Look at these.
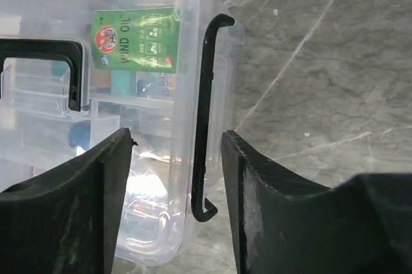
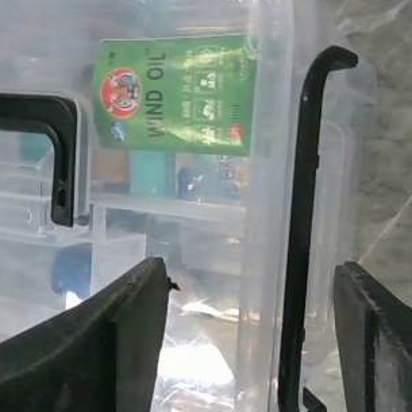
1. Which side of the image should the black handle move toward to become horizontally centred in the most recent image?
right
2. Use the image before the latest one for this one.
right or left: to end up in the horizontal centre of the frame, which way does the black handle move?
right
